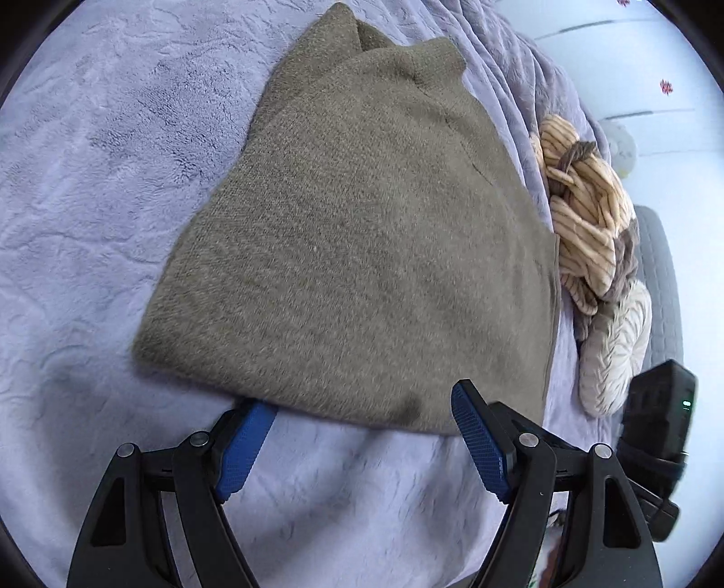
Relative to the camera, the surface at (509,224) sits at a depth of 24 cm.
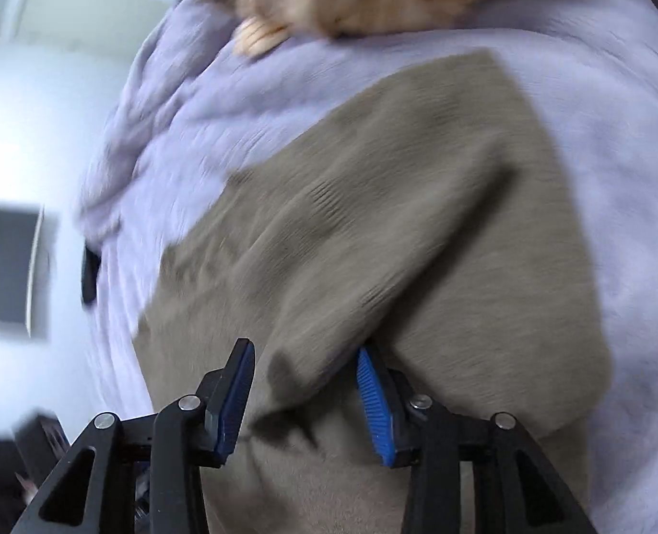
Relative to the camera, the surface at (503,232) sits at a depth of 10 cm.
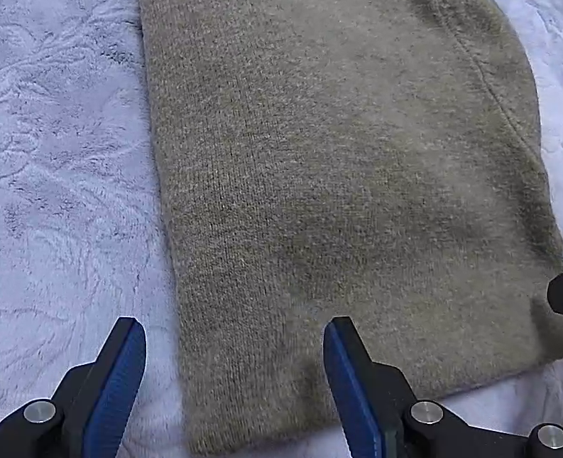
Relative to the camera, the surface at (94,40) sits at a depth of 18 cm.
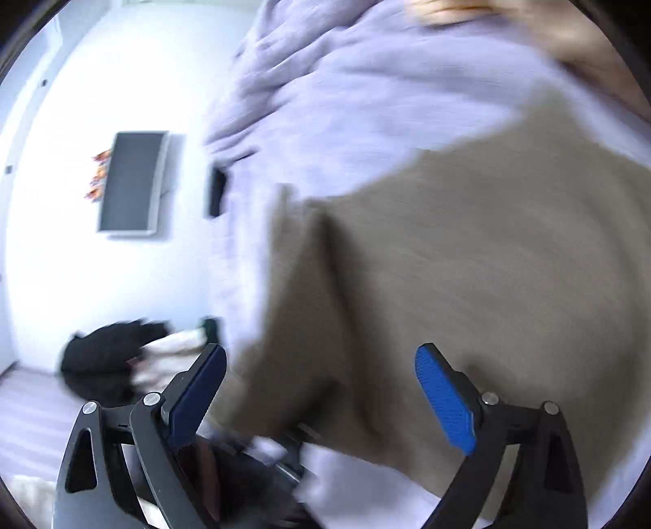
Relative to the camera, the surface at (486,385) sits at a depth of 12 cm.
